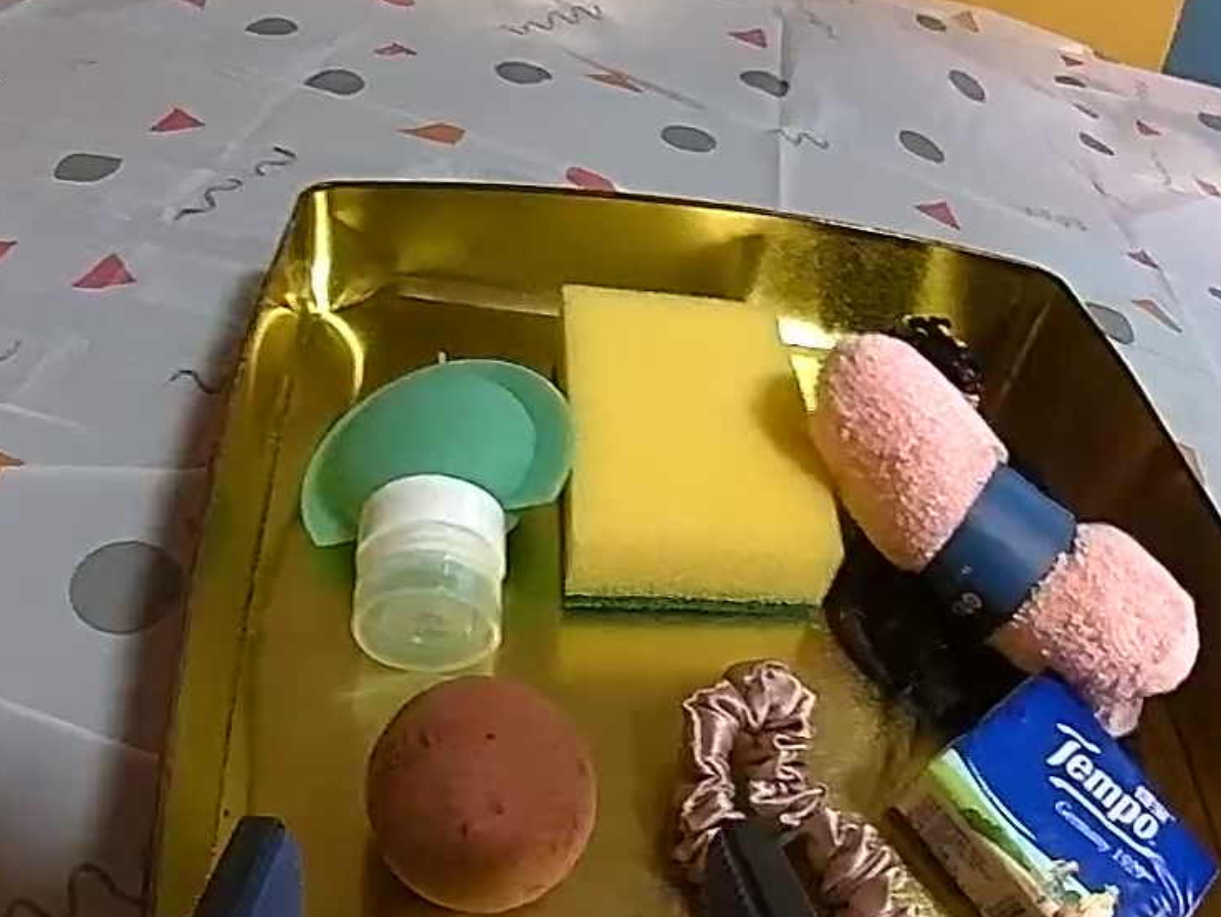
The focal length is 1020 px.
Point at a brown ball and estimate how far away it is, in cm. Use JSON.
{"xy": [478, 796], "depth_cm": 17.4}
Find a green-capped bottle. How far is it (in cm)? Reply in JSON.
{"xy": [434, 507], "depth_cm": 23.7}
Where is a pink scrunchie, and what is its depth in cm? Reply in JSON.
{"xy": [748, 755], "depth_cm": 22.6}
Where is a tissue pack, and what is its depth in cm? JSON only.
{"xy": [1062, 854], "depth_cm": 19.6}
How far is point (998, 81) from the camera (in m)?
0.625
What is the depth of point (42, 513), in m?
0.269
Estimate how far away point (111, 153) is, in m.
0.404
